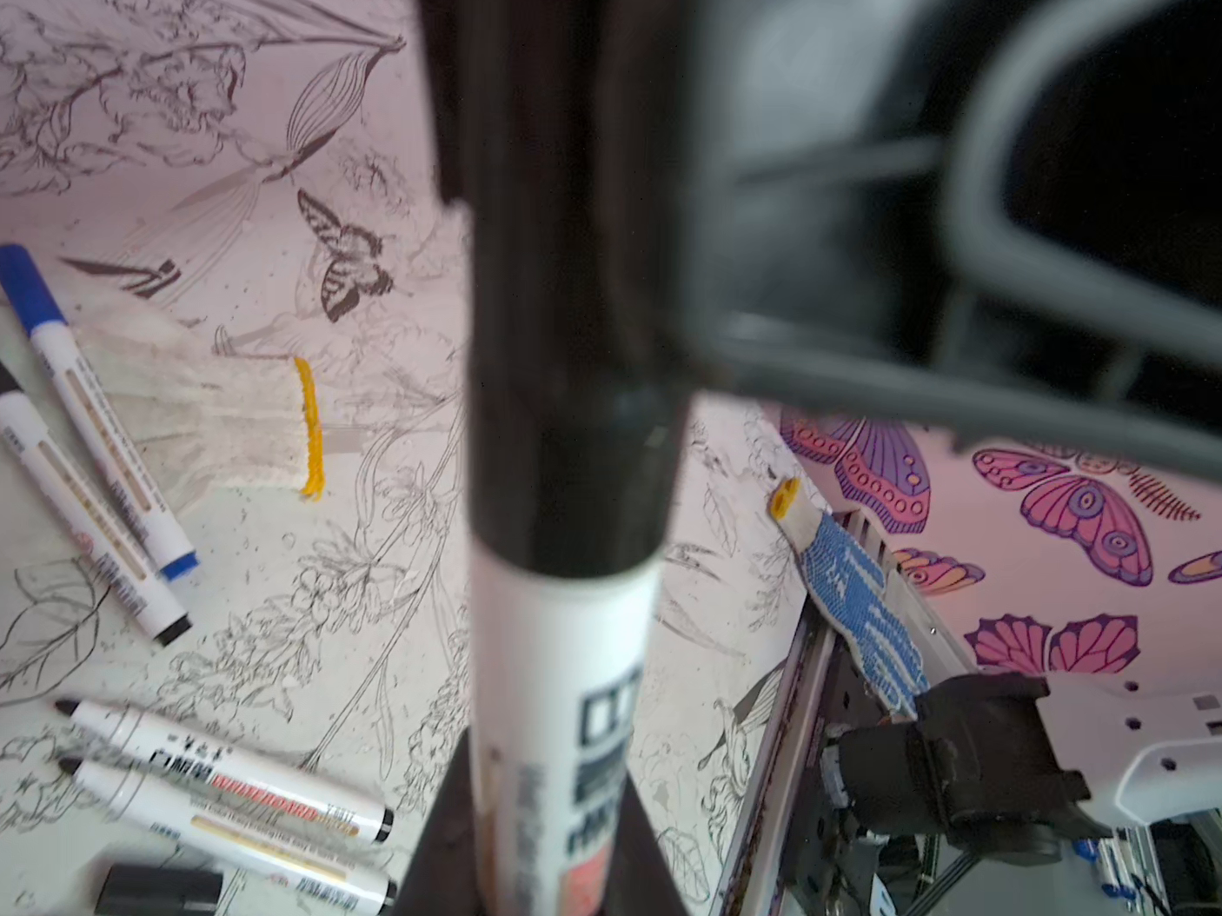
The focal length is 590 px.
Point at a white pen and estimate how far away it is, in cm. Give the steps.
Position in the image: (142, 734)
Edges: (55, 704), (391, 827)
Span in pixels = √((391 - 55)² + (827 - 704)²) = 358 px
Real span ≈ 12.6 cm
Depth = focal length × real span / span in pixels = 590 × 12.6 / 358 = 20.8 cm
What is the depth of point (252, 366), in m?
0.284
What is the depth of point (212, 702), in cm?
22.7
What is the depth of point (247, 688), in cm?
23.6
